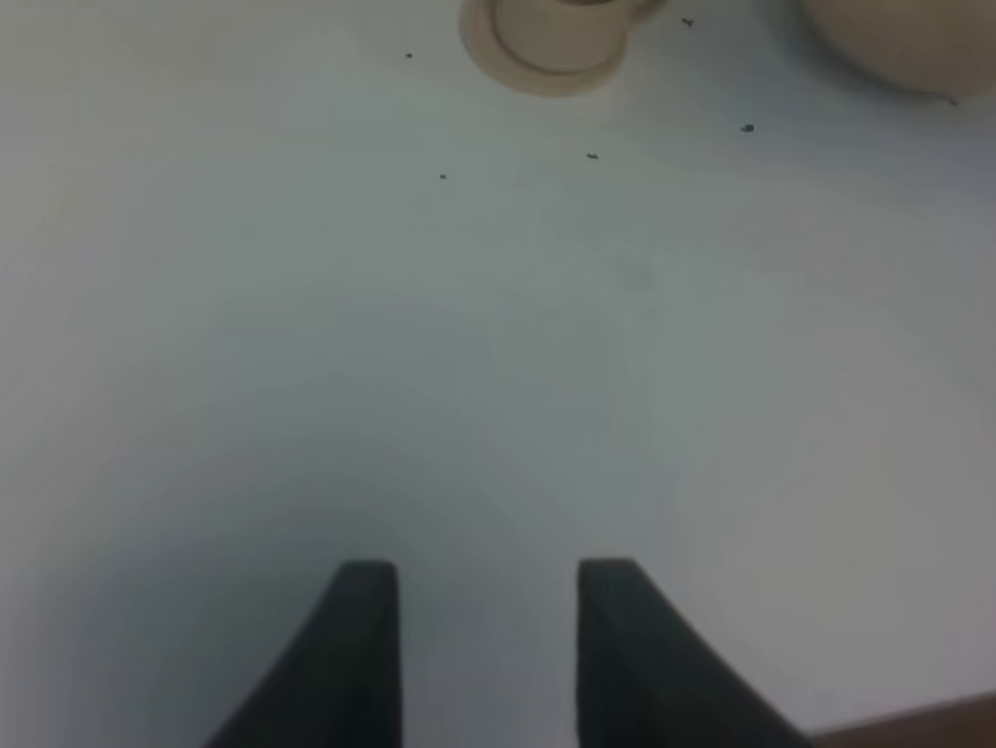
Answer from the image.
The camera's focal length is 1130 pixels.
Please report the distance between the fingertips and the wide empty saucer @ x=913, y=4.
44.3 cm
